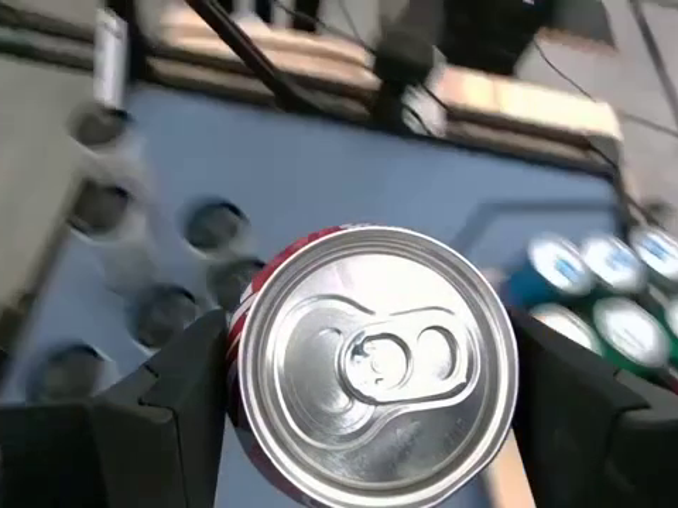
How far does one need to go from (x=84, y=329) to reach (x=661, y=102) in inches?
105.79

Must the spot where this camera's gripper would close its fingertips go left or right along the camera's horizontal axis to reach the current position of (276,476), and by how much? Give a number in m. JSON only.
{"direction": "left", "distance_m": 0.018}

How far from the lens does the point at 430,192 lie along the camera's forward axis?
659 mm

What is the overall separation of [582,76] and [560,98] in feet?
5.622

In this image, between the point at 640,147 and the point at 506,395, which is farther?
the point at 640,147

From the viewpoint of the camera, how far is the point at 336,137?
0.676m

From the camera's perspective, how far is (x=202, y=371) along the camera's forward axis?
0.248ft

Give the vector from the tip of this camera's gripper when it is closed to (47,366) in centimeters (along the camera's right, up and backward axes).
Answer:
(-21.0, -5.9, -20.1)

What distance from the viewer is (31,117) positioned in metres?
1.421

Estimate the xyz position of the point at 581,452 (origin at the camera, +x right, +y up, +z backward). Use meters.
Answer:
(0.041, -0.034, -0.079)

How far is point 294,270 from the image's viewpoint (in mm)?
89

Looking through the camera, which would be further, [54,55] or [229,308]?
[54,55]

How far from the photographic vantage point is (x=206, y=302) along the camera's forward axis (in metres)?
0.360

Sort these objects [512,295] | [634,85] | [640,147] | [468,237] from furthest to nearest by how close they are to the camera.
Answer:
[634,85], [640,147], [468,237], [512,295]

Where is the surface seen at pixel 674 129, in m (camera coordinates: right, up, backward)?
(1.556, 0.580, -2.173)

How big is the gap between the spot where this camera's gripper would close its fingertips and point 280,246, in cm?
46.5

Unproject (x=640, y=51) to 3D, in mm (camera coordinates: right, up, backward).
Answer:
(1584, 1066, -2457)

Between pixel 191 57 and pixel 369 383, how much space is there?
68.0 cm

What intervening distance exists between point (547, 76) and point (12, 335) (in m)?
2.317

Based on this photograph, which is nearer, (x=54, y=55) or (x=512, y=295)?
(x=512, y=295)

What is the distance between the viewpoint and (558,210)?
2.255ft

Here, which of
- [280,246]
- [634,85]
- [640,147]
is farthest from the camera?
[634,85]

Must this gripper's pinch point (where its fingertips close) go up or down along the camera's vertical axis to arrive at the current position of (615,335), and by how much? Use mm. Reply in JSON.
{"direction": "down", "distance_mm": 49}

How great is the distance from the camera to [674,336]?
411 millimetres

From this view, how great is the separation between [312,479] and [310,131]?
631 mm

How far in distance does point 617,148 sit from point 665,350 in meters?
0.470

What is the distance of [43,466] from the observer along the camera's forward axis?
42 mm
